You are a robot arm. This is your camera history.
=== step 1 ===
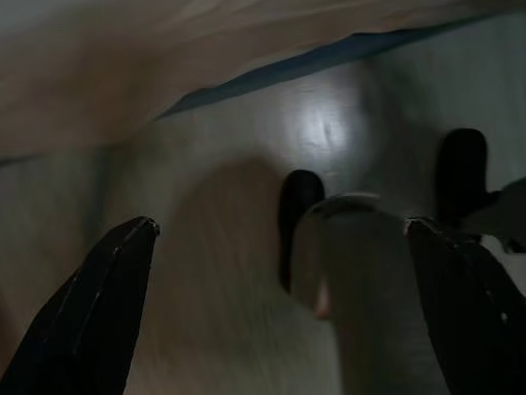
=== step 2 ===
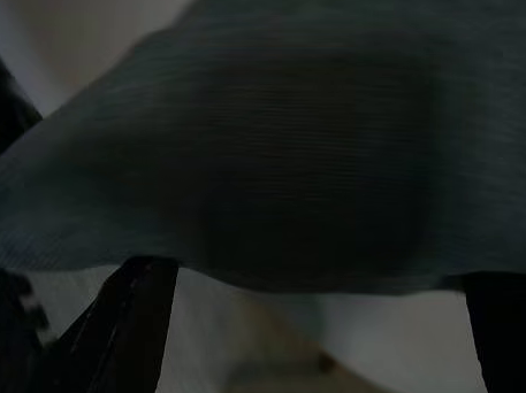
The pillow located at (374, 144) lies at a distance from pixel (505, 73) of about 2.8 cm.
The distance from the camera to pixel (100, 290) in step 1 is 7.5 cm.
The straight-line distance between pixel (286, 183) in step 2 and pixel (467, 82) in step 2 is 3.9 cm.
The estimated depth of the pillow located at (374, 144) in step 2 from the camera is 8.5 cm.
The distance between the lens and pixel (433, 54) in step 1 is 63.5 cm.
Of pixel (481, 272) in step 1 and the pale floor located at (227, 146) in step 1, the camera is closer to pixel (481, 272) in step 1.
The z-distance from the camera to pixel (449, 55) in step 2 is 8.6 cm.
